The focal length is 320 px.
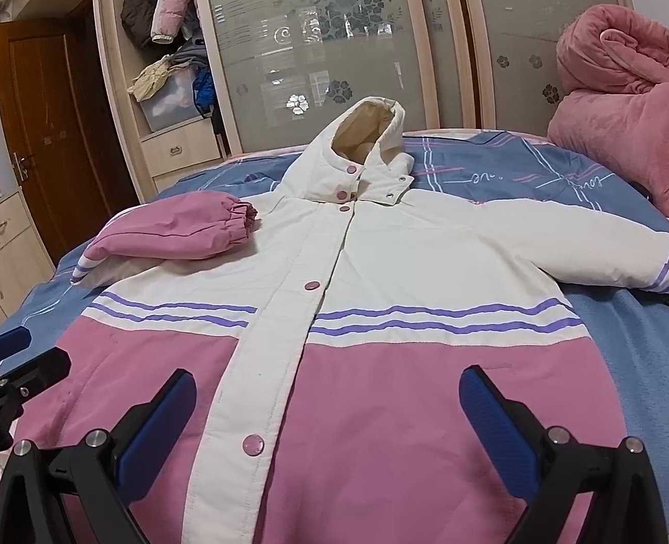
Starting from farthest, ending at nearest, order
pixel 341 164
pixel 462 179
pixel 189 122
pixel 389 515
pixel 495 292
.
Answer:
pixel 189 122 > pixel 462 179 > pixel 341 164 > pixel 495 292 > pixel 389 515

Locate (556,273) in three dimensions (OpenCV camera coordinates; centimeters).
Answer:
(20.8, 0.0, 24.4)

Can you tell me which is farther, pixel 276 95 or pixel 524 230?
pixel 276 95

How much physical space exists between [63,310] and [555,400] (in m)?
0.594

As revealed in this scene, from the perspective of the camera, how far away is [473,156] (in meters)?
0.690

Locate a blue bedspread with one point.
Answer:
(642, 335)

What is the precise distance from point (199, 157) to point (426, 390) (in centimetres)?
140.7

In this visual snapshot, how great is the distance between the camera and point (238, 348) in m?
0.241

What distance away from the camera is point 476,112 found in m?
1.000

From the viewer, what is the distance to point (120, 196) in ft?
6.387

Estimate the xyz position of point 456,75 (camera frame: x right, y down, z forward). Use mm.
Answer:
(447, -719, 933)

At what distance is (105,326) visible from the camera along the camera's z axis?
0.277 metres

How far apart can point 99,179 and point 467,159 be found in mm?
2289

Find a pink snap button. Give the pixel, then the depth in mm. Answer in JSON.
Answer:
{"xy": [253, 444], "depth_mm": 175}

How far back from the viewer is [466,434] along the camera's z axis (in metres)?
0.153

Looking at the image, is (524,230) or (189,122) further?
(189,122)

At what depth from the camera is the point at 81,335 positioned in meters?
0.262

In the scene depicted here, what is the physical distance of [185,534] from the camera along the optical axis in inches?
5.08

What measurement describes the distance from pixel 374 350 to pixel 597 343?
0.192m
